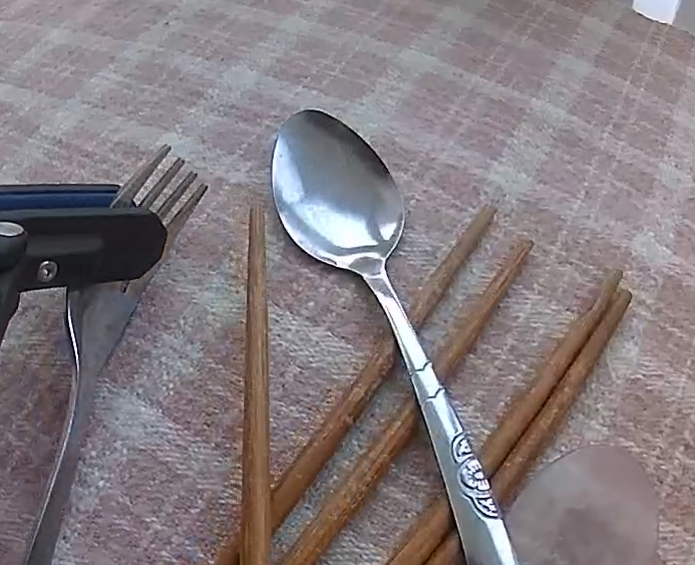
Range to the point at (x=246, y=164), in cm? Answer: ~18.6cm.
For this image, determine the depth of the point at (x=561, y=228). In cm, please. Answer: ~17.4cm.
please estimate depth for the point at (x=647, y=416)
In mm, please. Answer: ~144mm.
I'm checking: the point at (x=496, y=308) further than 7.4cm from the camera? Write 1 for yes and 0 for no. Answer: 1
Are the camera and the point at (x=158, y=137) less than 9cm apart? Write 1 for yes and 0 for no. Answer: 0
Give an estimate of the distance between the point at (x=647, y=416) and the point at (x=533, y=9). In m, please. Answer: ~0.178m.
